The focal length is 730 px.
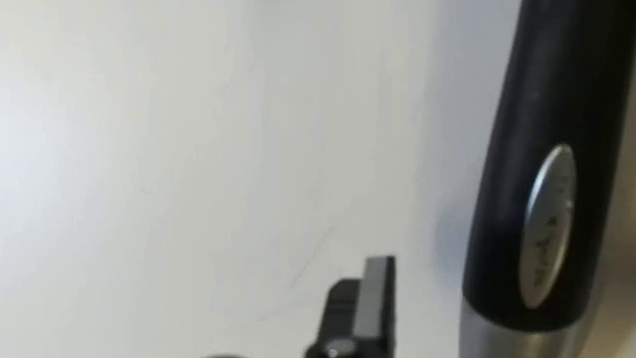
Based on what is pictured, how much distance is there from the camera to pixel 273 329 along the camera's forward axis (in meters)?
0.204

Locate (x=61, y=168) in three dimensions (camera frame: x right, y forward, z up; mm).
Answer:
(-68, 208, 3)

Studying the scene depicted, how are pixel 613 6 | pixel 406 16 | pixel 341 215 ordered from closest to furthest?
pixel 613 6
pixel 406 16
pixel 341 215

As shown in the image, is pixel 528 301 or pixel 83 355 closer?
pixel 528 301

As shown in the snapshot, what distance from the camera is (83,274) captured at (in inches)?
8.58

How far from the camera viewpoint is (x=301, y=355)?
0.668ft

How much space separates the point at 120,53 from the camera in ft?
0.629

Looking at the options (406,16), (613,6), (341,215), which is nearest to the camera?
(613,6)

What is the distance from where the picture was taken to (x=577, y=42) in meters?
0.128

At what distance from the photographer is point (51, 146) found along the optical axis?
207 millimetres

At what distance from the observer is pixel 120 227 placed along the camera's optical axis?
8.22 inches

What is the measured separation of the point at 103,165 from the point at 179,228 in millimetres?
26

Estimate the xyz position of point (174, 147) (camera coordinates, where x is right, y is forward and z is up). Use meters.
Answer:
(-0.036, 0.195, 0.008)

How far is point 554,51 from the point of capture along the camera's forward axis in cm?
13.0

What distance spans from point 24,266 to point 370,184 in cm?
10.8

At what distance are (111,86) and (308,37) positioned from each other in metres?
0.054

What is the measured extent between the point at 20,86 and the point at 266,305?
8.5 cm

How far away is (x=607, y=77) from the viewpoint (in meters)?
0.130

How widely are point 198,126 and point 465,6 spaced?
0.074 meters

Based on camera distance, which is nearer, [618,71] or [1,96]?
[618,71]

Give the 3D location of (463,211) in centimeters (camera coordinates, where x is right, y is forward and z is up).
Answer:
(3.6, 17.6, -0.8)

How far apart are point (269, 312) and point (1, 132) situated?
0.282 ft

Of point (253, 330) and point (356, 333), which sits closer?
point (356, 333)
